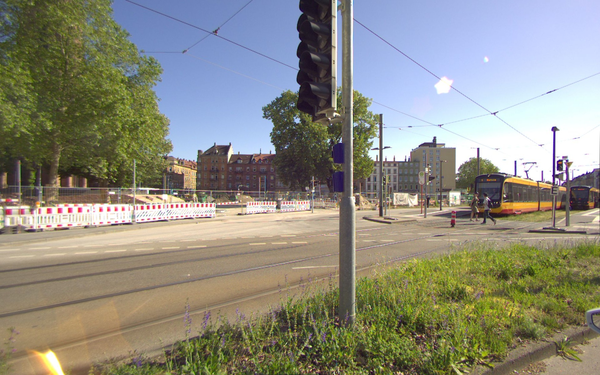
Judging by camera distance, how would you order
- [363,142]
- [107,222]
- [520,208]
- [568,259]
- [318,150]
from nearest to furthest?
[568,259] < [107,222] < [520,208] < [318,150] < [363,142]

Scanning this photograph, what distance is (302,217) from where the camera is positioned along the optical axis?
20.8 metres

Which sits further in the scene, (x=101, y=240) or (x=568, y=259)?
(x=101, y=240)

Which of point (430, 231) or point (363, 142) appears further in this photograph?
point (363, 142)

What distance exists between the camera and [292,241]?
9.67 m

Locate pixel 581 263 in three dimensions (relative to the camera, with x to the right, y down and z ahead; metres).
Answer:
(5.29, 1.35, 5.84)

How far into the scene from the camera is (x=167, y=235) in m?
11.3

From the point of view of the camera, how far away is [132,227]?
1476cm

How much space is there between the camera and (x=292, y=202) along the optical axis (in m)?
32.0

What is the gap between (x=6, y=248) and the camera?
859 centimetres

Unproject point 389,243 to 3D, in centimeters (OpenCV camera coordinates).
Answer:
(270, 159, 947)

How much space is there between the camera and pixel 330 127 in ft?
178

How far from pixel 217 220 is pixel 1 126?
1544 centimetres

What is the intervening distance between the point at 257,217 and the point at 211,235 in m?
10.4

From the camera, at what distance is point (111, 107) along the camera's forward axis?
24033 millimetres

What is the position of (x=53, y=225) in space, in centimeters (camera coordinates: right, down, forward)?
(-1254, 174, 1549)

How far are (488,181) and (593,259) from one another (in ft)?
69.8

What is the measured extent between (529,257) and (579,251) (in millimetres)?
2231

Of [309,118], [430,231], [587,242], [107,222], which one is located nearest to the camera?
[309,118]

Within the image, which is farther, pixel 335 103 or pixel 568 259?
pixel 568 259

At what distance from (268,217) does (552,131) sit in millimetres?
16243

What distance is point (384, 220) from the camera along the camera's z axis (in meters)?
18.0

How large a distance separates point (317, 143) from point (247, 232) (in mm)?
38183
